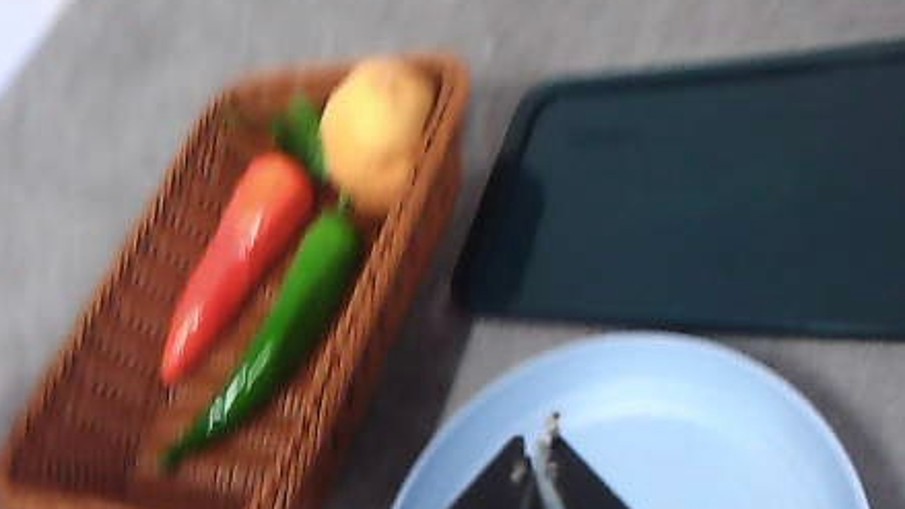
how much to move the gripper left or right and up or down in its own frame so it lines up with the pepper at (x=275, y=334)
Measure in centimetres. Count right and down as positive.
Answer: (-12.9, 11.9)
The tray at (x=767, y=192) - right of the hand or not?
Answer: yes
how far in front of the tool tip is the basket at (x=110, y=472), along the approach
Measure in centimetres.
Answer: 28.4
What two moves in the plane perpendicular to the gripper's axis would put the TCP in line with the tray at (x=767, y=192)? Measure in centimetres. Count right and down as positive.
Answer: (10.8, 4.5)
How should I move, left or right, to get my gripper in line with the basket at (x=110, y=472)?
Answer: left
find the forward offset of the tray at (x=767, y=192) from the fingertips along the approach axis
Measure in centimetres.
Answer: 30.0
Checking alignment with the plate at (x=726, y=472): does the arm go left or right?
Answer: right
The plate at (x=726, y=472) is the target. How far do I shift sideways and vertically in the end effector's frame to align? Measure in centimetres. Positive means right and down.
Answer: (7.7, 13.4)
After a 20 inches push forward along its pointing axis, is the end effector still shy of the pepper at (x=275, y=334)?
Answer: no
